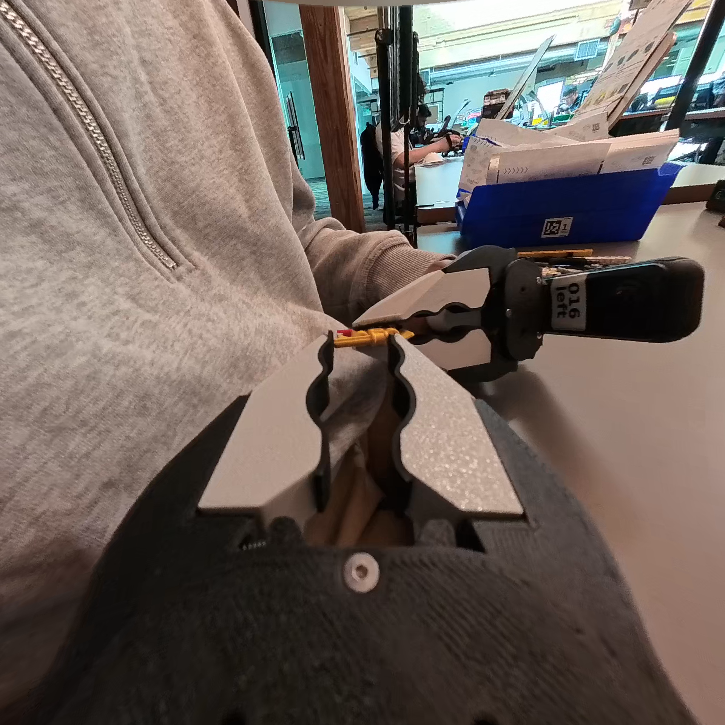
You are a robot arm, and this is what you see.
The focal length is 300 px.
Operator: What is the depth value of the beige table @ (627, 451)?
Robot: 195 millimeters
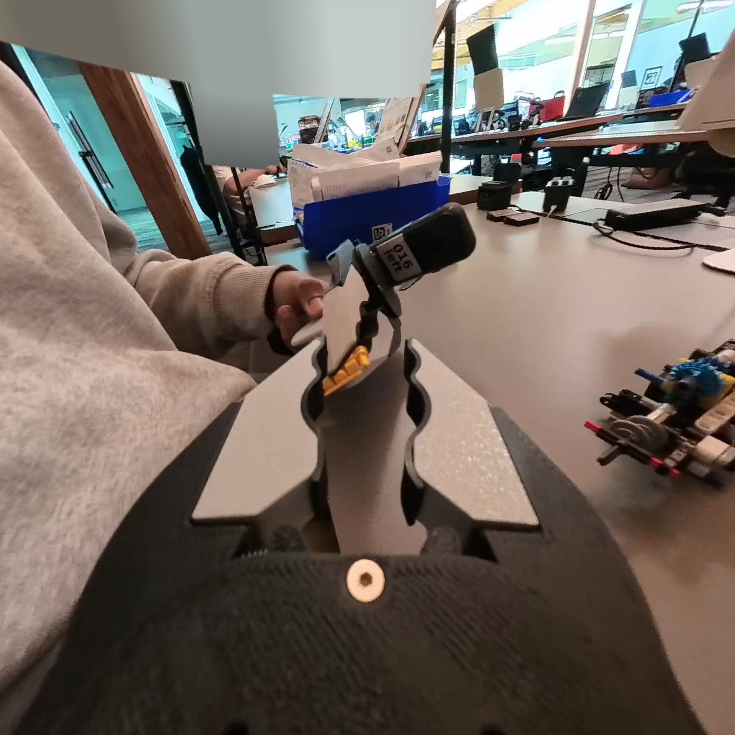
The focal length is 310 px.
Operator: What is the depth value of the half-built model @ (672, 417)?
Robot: 172 millimeters
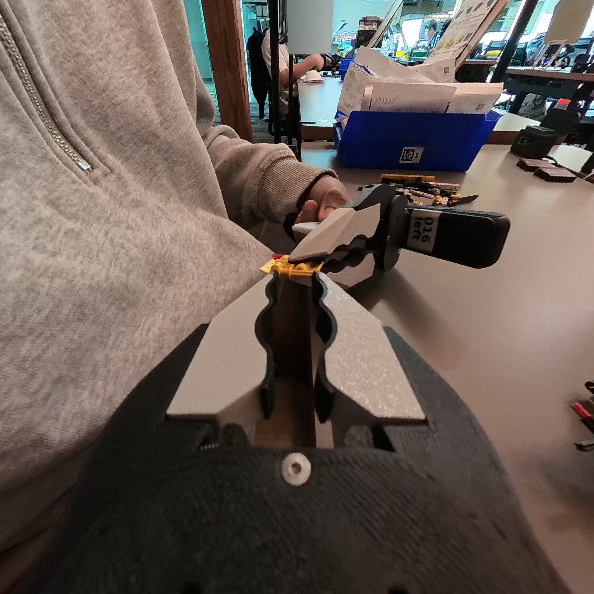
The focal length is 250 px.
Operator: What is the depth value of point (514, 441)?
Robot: 169 millimeters
